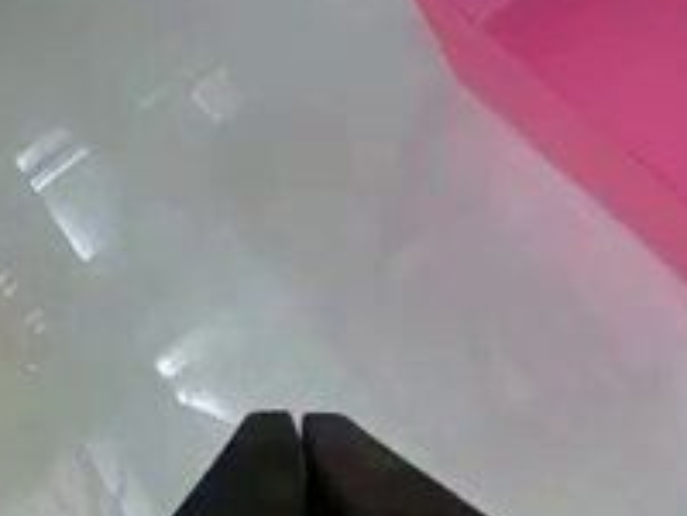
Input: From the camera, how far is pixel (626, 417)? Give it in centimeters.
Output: 36.8cm.
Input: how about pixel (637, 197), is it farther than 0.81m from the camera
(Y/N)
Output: N.
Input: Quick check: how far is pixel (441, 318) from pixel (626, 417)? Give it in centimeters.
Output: 7.1cm.
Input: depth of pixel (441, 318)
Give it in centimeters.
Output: 40.1cm.
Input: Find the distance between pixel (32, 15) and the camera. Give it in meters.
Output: 0.535m.
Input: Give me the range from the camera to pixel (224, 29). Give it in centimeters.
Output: 49.7cm.
